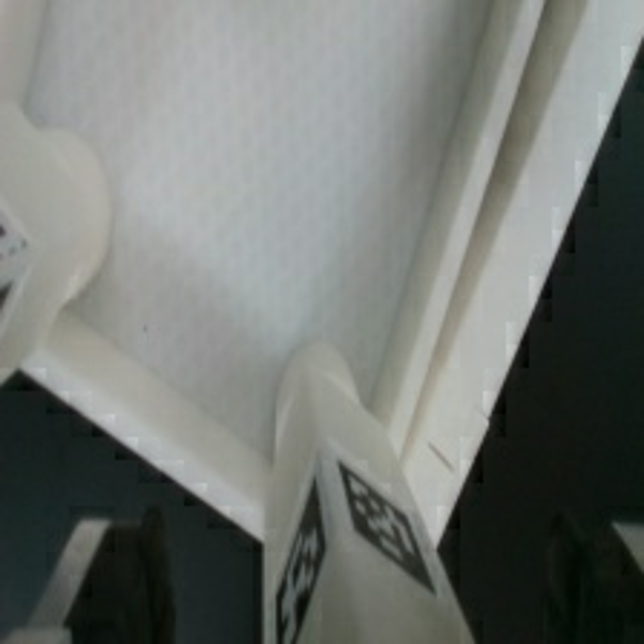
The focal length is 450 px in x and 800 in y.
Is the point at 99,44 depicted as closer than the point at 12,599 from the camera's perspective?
Yes

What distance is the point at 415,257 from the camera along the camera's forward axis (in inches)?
7.11

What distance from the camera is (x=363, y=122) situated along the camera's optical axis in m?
0.172

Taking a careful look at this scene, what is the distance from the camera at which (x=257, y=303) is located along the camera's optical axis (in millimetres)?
177

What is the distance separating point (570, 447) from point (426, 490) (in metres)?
0.080

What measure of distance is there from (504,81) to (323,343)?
8.4 cm

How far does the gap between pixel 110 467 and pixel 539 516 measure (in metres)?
0.182

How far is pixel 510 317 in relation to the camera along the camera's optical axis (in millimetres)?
158

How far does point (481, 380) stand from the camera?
6.30 inches

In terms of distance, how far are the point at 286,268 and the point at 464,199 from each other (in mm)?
67

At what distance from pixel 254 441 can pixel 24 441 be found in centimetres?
8.8

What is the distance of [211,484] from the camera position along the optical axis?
15.6 centimetres

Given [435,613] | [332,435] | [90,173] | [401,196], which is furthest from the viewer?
[401,196]

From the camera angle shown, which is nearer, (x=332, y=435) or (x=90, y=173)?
(x=332, y=435)

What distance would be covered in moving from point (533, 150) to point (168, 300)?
134 millimetres

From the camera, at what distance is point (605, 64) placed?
0.491ft

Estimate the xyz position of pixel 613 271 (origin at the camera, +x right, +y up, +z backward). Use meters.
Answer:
(0.121, 0.011, -0.192)

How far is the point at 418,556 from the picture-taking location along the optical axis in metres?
0.102

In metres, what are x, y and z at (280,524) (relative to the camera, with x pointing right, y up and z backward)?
(-0.013, -0.033, -0.127)

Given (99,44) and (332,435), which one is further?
(99,44)

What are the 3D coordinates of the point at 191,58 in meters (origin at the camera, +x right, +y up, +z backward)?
(-0.049, 0.052, -0.164)

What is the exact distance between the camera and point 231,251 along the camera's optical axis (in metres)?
0.173

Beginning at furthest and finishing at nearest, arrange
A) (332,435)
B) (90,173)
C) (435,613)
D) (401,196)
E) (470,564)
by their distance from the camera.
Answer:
1. (470,564)
2. (401,196)
3. (90,173)
4. (332,435)
5. (435,613)
